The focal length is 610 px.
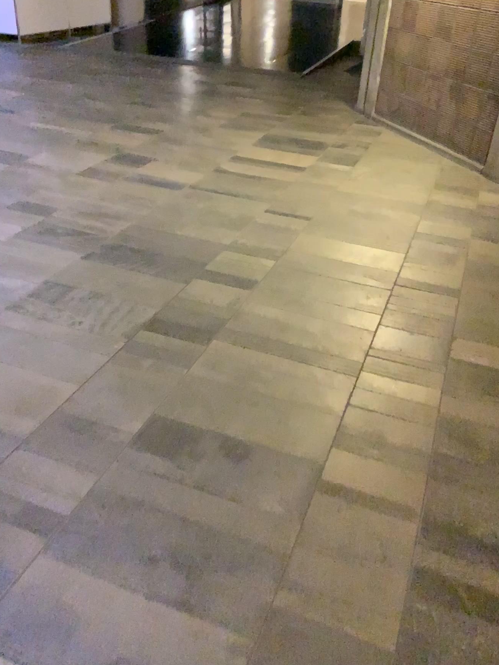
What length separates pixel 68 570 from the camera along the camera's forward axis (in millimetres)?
1542

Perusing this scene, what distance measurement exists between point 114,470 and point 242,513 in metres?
0.42

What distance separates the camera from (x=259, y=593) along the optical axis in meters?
1.52

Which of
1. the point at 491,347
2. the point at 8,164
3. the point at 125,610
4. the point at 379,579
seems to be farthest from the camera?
the point at 8,164

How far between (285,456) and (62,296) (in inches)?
53.0

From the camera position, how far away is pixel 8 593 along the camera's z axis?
4.86 ft

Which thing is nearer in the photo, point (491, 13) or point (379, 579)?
point (379, 579)

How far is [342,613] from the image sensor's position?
1.49 m

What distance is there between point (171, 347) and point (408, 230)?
1.84 meters

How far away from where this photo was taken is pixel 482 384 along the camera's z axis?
2306mm

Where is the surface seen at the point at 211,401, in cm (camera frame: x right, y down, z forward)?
(-14, 24, 215)

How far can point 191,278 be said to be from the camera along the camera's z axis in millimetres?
2916

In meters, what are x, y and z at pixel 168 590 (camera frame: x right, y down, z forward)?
(-0.20, 0.64, 1.51)

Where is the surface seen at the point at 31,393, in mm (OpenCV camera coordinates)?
(-764, 212, 2125)

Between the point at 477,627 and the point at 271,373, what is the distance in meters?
1.09

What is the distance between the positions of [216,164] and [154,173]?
51 cm

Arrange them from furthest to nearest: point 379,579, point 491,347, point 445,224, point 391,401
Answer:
1. point 445,224
2. point 491,347
3. point 391,401
4. point 379,579

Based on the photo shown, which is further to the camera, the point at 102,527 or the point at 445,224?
the point at 445,224

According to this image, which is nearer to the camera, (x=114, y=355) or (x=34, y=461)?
(x=34, y=461)

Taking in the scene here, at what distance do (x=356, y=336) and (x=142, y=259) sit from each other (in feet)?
3.89

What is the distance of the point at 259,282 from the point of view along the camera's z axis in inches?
115

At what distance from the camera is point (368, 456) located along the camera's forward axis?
1961 millimetres

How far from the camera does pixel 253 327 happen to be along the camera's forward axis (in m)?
2.56
